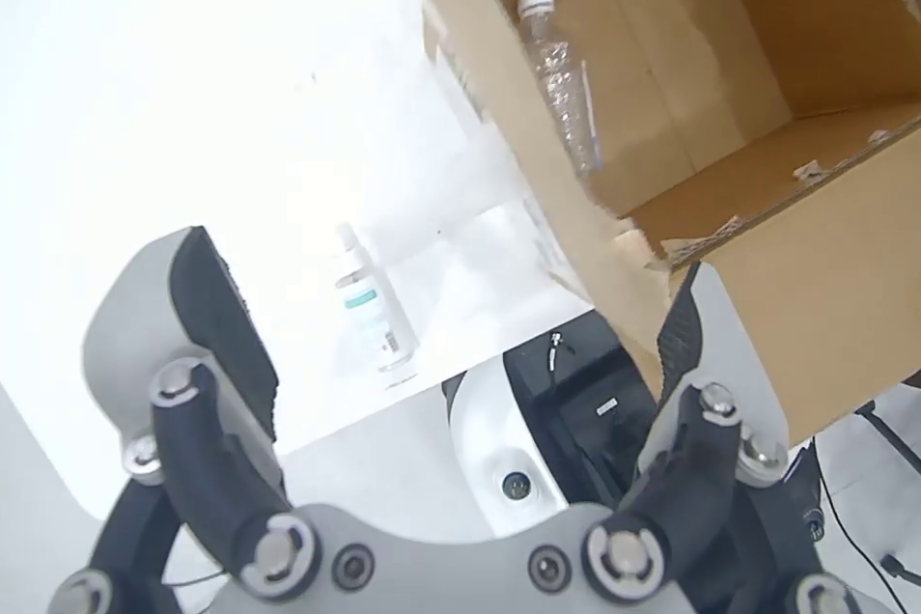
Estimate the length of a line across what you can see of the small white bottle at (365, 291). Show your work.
True size ≈ 12.4 cm
Opposite edges: (340, 240), (401, 363)
Size in the image = √((401 - 340)² + (363 - 240)²) = 137 px
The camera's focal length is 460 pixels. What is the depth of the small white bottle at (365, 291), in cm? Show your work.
Distance from the camera = focal length × true size / size in the image = 460 × 12.4 / 137 = 41.6 cm
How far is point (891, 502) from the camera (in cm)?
126.1
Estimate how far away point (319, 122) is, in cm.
42.6
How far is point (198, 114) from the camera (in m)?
0.416
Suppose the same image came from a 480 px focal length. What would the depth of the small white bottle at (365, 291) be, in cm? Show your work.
Distance from the camera = focal length × true size / size in the image = 480 × 12.4 / 137 = 43.4 cm
